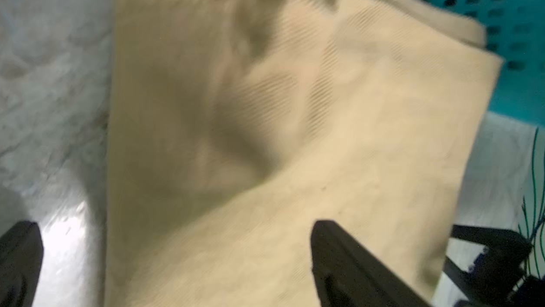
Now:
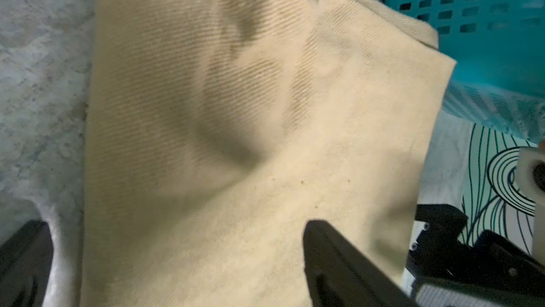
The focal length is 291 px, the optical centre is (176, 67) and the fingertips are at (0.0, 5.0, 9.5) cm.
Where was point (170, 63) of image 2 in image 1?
[183, 79]
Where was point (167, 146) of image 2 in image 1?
[181, 158]
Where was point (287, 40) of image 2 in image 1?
[302, 53]
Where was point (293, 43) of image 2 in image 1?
[307, 56]
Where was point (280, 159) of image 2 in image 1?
[298, 167]
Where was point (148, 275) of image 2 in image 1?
[164, 275]
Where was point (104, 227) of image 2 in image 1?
[123, 230]
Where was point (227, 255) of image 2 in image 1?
[243, 259]
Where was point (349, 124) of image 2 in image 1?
[376, 130]
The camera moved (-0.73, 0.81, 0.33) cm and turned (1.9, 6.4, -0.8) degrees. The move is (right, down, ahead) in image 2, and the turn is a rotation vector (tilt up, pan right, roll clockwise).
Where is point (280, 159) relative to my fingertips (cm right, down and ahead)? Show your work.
Match in image 1: (298, 167)
Lens distortion: small
With the camera's turn undone = (298, 167) rotated by (-1.9, -6.4, 0.8) degrees = (261, 175)
Parallax in x = 261 - 280 = -19 px
Pixels from centre = 261 - 176 = 85 px
Depth = (focal length · move right - pixels from centre · move ahead) / parallax = (291 · (-0.73) - 85 · 0.33) / (-19) = (-212.43 - 28.05) / (-19) = -240.48 / (-19) = 12.7 cm
Right of the camera ≈ 4.5 cm
Down from the camera ≈ 3.7 cm
Offset = (right, down, depth) - fingertips = (4.5, 3.7, 12.7) - (0.0, 5.0, 9.5) = (4.5, -1.3, 3.2) cm
If I closed now, would that point be between the fingertips? no
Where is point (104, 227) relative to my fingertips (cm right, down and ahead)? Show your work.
Match in image 1: (123, 230)
Lens distortion: small, but non-square pixels can throw off triangulation
Estimated depth ≈ 10.3 cm
Right of the camera ≈ -2.5 cm
Down from the camera ≈ 5.3 cm
Offset = (right, down, depth) - fingertips = (-2.5, 5.3, 10.3) - (0.0, 5.0, 9.5) = (-2.5, 0.3, 0.8) cm
If I closed now, would that point be between the fingertips? maybe
